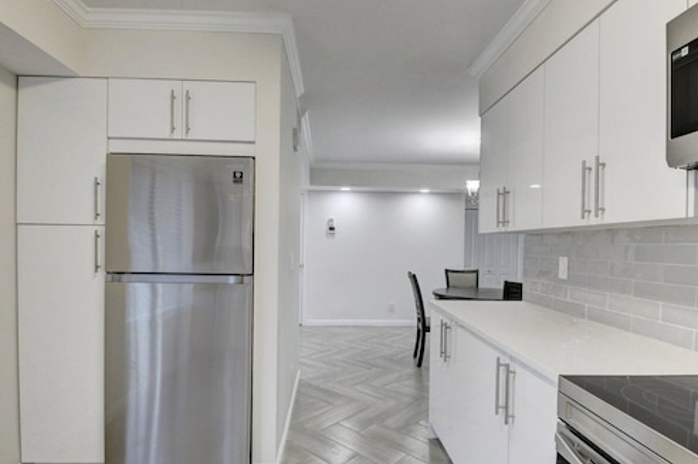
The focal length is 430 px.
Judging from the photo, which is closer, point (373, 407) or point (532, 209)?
point (532, 209)

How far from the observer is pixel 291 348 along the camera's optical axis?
3231 millimetres

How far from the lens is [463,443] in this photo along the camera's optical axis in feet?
6.77

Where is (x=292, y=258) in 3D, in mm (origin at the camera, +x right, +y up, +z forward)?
(-416, -205, 3205)

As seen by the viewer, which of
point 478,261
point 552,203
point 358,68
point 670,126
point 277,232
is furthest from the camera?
point 478,261

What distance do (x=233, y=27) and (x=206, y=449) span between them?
218 cm

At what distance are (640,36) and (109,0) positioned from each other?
7.49 feet

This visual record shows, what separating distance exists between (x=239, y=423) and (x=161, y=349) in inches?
21.5

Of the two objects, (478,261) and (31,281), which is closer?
(31,281)

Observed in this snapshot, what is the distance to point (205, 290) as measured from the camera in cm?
218

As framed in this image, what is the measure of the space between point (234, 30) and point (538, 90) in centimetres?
156

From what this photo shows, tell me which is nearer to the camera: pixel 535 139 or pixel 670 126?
pixel 670 126

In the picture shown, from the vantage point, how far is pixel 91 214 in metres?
2.25

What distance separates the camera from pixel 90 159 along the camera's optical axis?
2253 mm

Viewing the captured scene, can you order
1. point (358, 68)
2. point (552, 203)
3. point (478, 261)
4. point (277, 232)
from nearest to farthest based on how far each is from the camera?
point (552, 203), point (277, 232), point (358, 68), point (478, 261)

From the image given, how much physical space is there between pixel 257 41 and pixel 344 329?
15.7 feet

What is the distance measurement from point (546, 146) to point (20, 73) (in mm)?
2593

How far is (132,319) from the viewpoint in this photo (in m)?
2.18

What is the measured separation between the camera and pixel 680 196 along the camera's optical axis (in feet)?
4.02

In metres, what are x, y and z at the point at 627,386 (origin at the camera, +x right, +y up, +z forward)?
(0.74, -0.41, 1.12)

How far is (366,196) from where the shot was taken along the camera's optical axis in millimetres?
6862

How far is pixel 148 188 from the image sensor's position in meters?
2.18

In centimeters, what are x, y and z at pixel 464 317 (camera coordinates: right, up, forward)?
(58, -43, 215)
